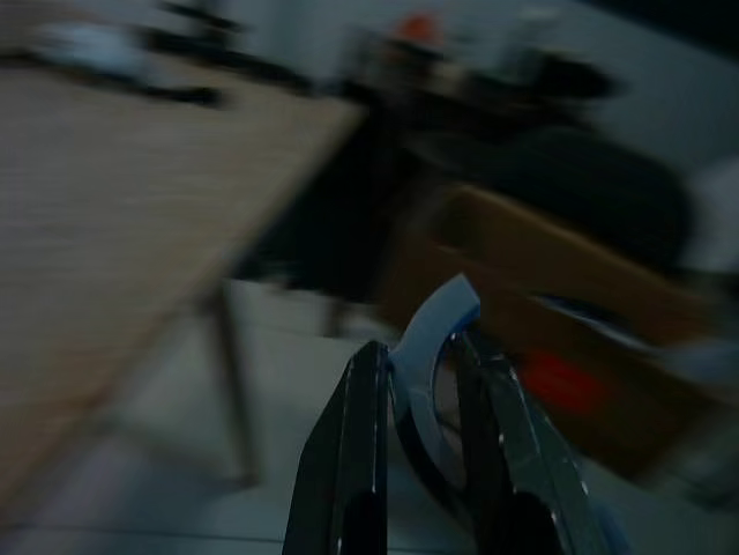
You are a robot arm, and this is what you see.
Tell me the distance between the camera and the spot at pixel (490, 383). Give it in centimeters.
8.3 cm
Tell me the distance between the camera and the spot at pixel (688, 224). Give it in centimeters.
89.7 cm
Tell me the distance between the camera and the spot at pixel (54, 438). Give it in centimeters.
15.1 cm
Tell me the distance between the camera and the spot at pixel (632, 328). Give it in centimeters.
86.9 cm
Tell me the distance between the camera and the spot at pixel (428, 411). Give it in centimeters.
9.5 cm
Tell me the distance between the camera and the spot at pixel (330, 414). Give it in centimeters.
8.2 cm
camera to the spot at pixel (401, 427) distance pls
Give it in centimeters.
9.7 cm
